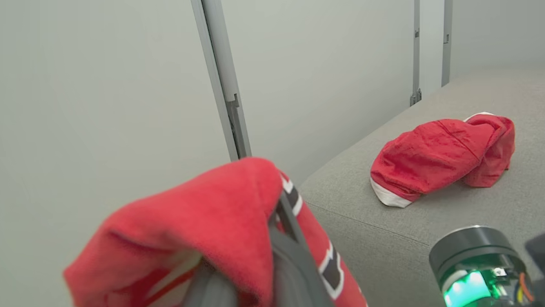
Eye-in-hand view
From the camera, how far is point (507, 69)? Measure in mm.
around 1052 mm
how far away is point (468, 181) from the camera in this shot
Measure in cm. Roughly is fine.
around 48 cm
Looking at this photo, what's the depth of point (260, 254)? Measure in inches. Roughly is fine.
around 3 in
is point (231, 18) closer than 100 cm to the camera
yes
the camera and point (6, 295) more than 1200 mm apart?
no
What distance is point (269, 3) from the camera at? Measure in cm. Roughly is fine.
around 82 cm
